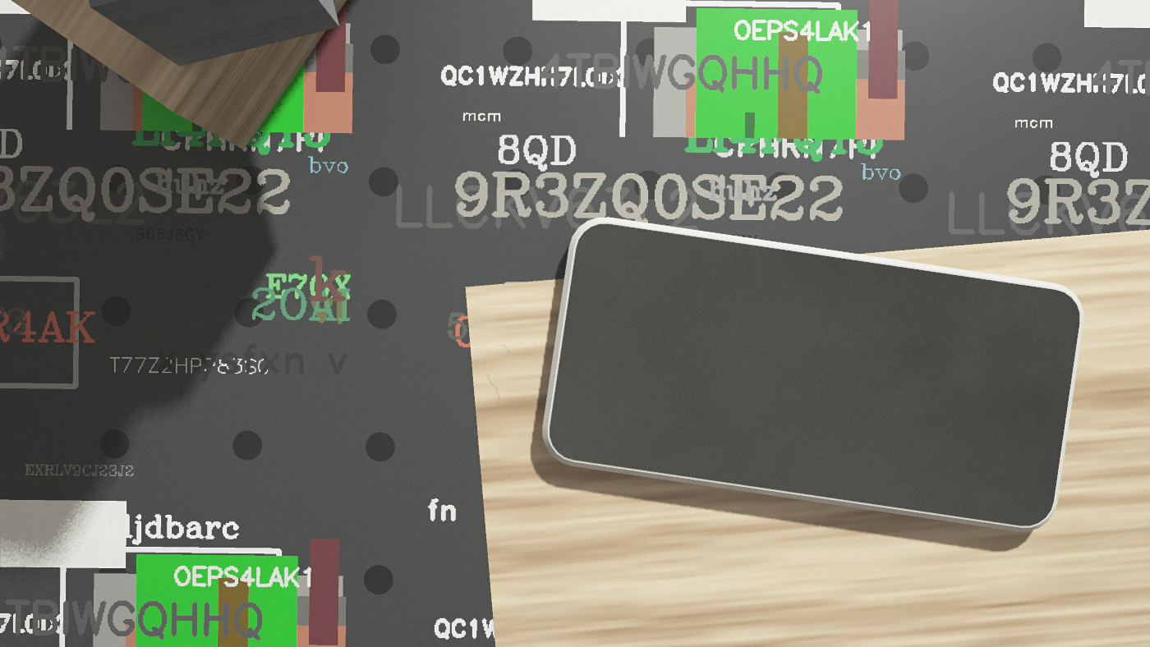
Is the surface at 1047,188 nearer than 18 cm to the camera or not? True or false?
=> false
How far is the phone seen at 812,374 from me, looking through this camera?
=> 25.7 cm
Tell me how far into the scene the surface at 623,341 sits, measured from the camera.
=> 25.7 cm
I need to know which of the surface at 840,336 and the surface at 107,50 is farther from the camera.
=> the surface at 840,336
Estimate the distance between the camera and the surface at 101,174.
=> 26.5 cm
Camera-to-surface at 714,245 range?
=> 25.7 cm
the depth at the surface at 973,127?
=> 26.6 cm
